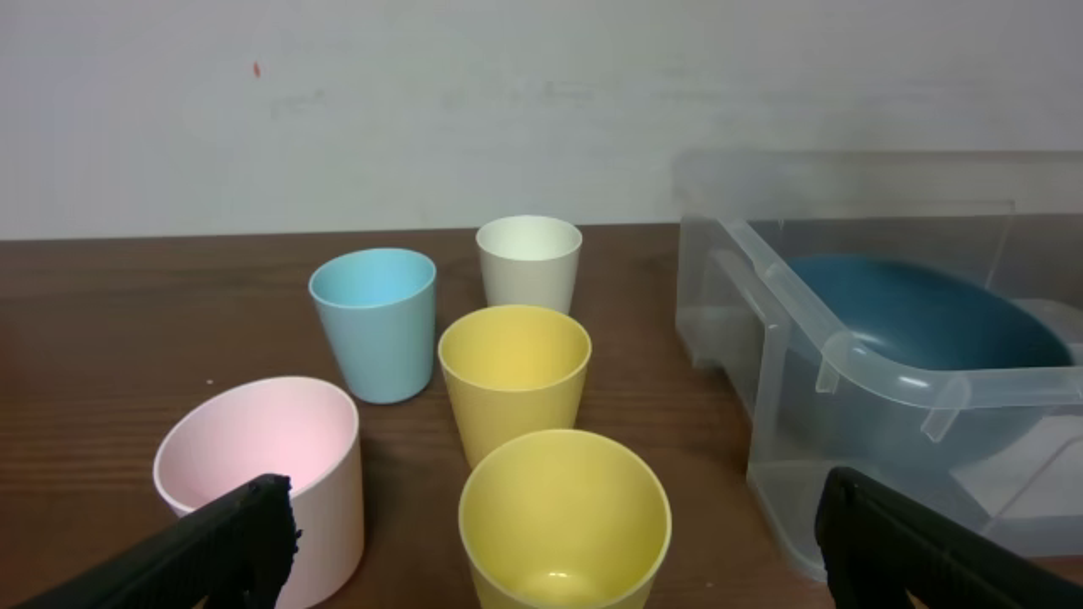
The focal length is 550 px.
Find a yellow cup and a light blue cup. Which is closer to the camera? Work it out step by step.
Yellow cup: pixel (513, 349), depth ≈ 31.8 cm
Light blue cup: pixel (374, 286), depth ≈ 36.4 cm
Comparison: 31.8 < 36.4
Closer: yellow cup
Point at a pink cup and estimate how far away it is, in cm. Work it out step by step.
Location: (276, 425)
Edge pixels: (205, 403), (362, 547)
Apparent span = sqrt((362 - 205)^2 + (547 - 403)^2) = 213 px
Real span ≈ 9.6 cm
Distance from the camera = focal length * real span / apparent span = 550 * 9.6 / 213 = 24.8 cm
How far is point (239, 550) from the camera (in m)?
0.079
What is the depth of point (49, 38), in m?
0.475
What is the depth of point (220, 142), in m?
0.531
